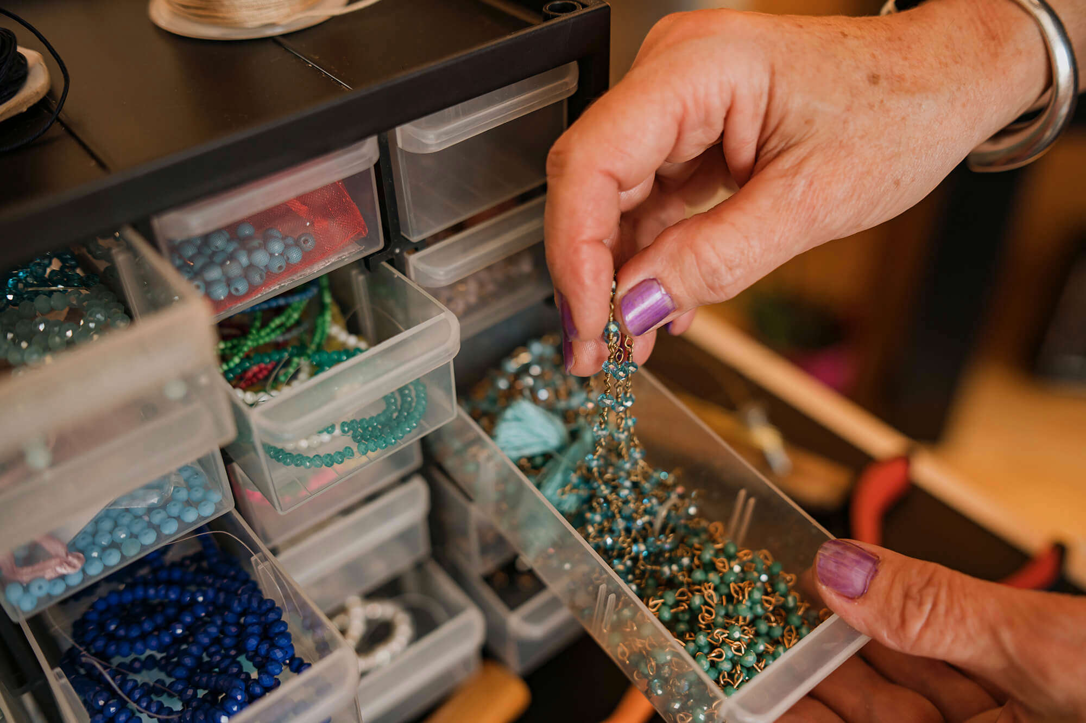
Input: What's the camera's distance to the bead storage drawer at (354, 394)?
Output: Roughly 24.0 centimetres
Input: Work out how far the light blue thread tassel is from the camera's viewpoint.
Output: Roughly 30.6 centimetres
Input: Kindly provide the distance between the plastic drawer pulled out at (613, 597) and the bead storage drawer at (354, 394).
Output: Roughly 7.8 centimetres
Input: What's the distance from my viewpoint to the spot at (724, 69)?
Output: Roughly 24.7 centimetres
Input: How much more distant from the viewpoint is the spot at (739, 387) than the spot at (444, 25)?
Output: Roughly 13.1 centimetres
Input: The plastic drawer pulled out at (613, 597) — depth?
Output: Roughly 26.0 centimetres
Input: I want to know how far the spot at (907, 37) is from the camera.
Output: Roughly 27.0 centimetres
